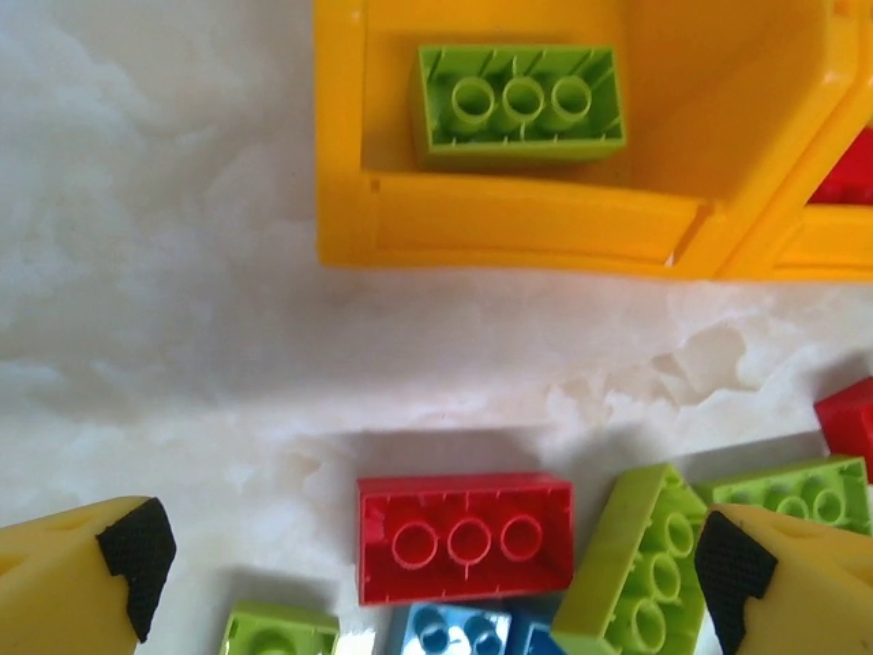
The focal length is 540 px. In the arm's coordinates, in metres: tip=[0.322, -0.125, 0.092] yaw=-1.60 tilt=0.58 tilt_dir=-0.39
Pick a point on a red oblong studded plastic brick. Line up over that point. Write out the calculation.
Red oblong studded plastic brick: at (444, 538)
Where the gripper would land: (373, 459)
Offset right in the image ≈ 0.019 m
Offset up in the image ≈ -0.019 m
Image right, in the arm's axes = (cos(yaw), sin(yaw)) = (cos(-1.60), sin(-1.60)) = (-0.029, -1.000)
Image up, in the arm's axes = (-sin(yaw), cos(yaw)) = (1.000, -0.029)
Move = offset right × image right + offset up × image up = 0.019 × (-0.029, -1.000) + (-0.019) × (1.000, -0.029) = (-0.020, -0.018) m
Goal = tip + move = (0.322, -0.125) + (-0.020, -0.018) = (0.302, -0.143) m
Length of the move = √((-0.020)² + (-0.018)²) = 0.027 m
Lined up before moving (within 0.02 m)? 0.027 ≥ 0.02, so no
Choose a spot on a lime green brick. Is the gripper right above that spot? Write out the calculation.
Lime green brick: at (259, 628)
Where the gripper would land: (373, 459)
Offset right in the image ≈ -0.033 m
Offset up in the image ≈ -0.046 m
Image right, in the arm's axes = (cos(yaw), sin(yaw)) = (cos(-1.60), sin(-1.60)) = (-0.029, -1.000)
Image up, in the arm's axes = (-sin(yaw), cos(yaw)) = (1.000, -0.029)
Move = offset right × image right + offset up × image up = -0.033 × (-0.029, -1.000) + (-0.046) × (1.000, -0.029) = (-0.045, 0.034) m
Goal = tip + move = (0.322, -0.125) + (-0.045, 0.034) = (0.277, -0.091) m
Length of the move = √((-0.045)² + 0.034²) = 0.056 m
Lined up (within 0.02 m)? 0.056 ≥ 0.02, so no
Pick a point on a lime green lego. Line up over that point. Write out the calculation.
Lime green lego: at (634, 597)
Where the gripper would land: (373, 459)
Offset right in the image ≈ 0.070 m
Offset up in the image ≈ -0.035 m
Image right, in the arm's axes = (cos(yaw), sin(yaw)) = (cos(-1.60), sin(-1.60)) = (-0.029, -1.000)
Image up, in the arm's axes = (-sin(yaw), cos(yaw)) = (1.000, -0.029)
Move = offset right × image right + offset up × image up = 0.070 × (-0.029, -1.000) + (-0.035) × (1.000, -0.029) = (-0.037, -0.069) m
Goal = tip + move = (0.322, -0.125) + (-0.037, -0.069) = (0.285, -0.194) m
Length of the move = √((-0.037)² + (-0.069)²) = 0.078 m
Lined up before moving (within 0.02 m)? 0.078 ≥ 0.02, so no
